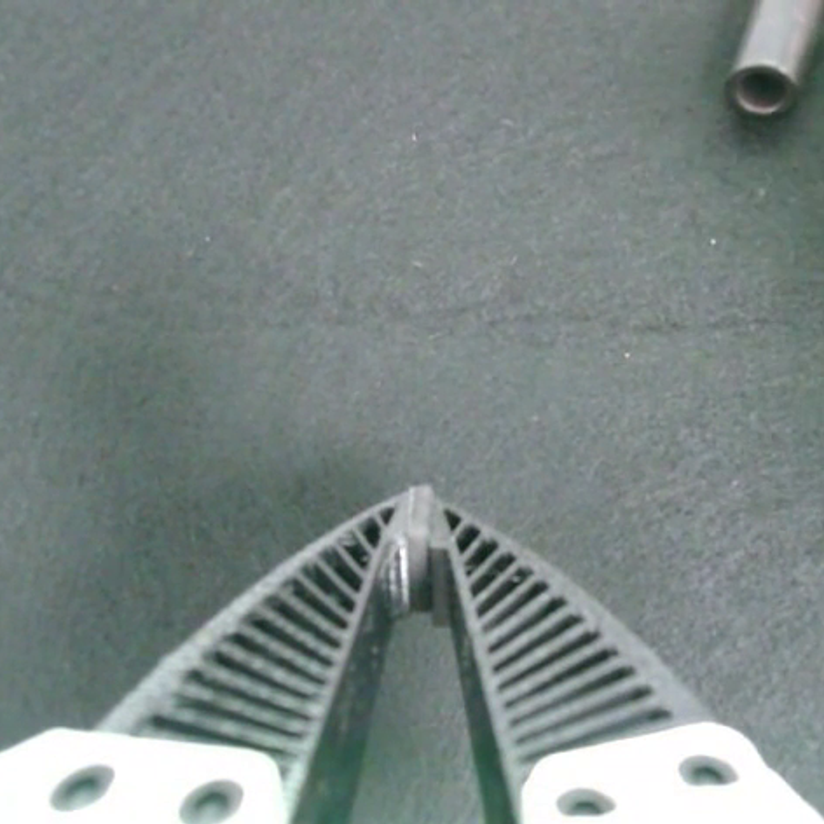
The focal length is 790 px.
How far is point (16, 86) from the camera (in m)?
0.233
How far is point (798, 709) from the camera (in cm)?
14.5
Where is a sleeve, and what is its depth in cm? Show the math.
Location: (777, 63)
Edges: (740, 41), (807, 66)
Size in the image = √((807 − 740)² + (66 − 41)²) = 72 px
Actual size ≈ 1.6 cm
Depth = focal length × actual size / size in the image = 790 × 1.6 / 72 = 17.6 cm
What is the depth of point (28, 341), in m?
0.198
